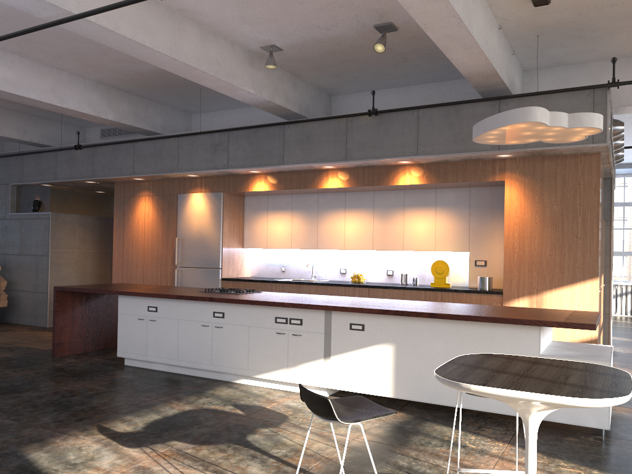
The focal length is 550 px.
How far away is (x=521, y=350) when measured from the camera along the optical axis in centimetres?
470

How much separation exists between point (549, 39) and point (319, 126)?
305 centimetres

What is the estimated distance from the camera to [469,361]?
109 inches

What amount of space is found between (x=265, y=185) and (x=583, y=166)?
179 inches

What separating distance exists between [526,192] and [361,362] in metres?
3.06

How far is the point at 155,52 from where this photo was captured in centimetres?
549

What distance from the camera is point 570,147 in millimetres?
6042

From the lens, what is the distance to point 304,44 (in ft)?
21.4

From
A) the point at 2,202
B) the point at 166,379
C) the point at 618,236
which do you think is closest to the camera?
the point at 166,379

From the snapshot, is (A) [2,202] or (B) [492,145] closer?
(B) [492,145]

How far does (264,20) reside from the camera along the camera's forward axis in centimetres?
587

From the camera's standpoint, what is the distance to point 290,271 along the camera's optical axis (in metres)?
9.21

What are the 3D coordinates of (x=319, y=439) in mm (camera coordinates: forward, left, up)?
(4339, 156, -1515)

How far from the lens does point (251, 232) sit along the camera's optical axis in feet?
30.5

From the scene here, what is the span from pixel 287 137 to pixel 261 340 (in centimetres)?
315

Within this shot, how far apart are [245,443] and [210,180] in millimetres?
5671

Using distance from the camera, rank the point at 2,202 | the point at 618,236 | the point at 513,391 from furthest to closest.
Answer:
1. the point at 618,236
2. the point at 2,202
3. the point at 513,391

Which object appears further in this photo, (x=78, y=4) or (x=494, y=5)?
(x=494, y=5)

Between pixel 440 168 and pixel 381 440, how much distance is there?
400cm

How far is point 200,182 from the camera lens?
9143 mm

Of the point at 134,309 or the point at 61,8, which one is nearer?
the point at 61,8

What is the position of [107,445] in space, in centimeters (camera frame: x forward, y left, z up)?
(411, 174, -148)

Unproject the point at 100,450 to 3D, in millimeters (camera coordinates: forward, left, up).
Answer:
(4019, 1756, -1480)
